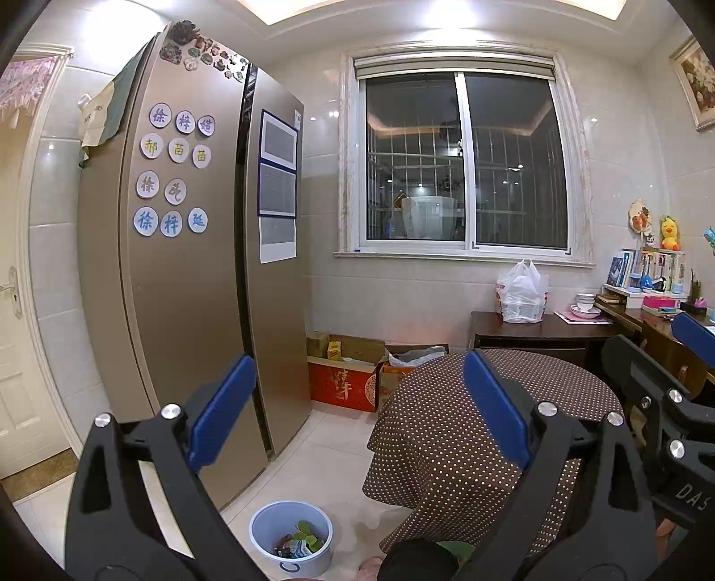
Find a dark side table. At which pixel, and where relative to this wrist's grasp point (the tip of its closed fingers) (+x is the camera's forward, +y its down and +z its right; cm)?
(541, 331), offset (94.6, 22.2, 85.2)

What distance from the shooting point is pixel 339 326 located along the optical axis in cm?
178.8

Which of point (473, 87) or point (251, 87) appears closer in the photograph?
point (251, 87)

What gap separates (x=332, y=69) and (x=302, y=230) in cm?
122.9

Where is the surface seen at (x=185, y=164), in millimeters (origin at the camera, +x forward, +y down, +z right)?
(639, -326, -507)

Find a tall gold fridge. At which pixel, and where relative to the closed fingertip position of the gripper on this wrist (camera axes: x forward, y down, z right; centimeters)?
(188, 268), offset (56.9, -5.8, -50.2)

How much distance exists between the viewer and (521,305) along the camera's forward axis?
1.20 meters

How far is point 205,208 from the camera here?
2.434 ft

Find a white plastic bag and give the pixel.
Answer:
(521,293)

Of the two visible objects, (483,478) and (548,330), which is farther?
(548,330)

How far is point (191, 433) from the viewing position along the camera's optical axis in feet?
0.20

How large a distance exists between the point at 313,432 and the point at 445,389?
1068 mm

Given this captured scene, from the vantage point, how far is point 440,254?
1.52 meters

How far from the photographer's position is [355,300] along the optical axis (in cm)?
172.7

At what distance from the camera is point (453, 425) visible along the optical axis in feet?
1.48

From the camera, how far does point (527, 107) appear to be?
4.263 ft

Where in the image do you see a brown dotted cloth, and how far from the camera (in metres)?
(454, 424), 0.452 metres

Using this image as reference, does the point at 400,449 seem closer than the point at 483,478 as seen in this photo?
No

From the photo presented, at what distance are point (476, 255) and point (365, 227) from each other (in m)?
0.72

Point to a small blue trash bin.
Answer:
(292, 536)

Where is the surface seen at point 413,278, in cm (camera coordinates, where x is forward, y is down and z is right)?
(159.4, 1.1, 31.2)

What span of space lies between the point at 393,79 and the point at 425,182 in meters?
0.82
